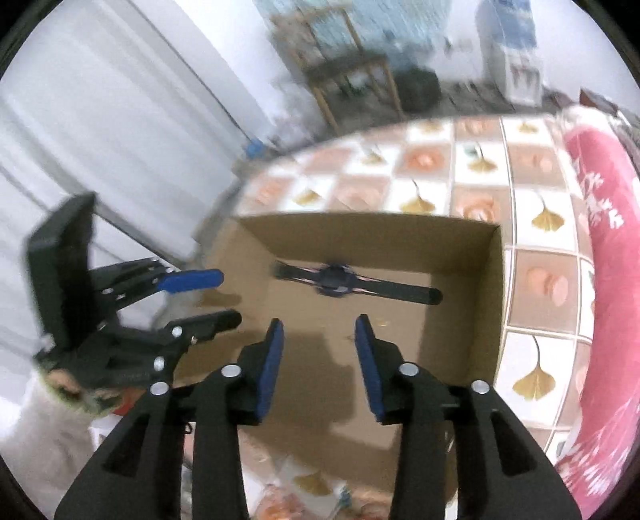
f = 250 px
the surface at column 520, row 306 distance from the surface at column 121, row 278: 39.9 centimeters.
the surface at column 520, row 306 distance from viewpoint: 20.3 centimeters.
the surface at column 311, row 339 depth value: 31.0 centimeters.
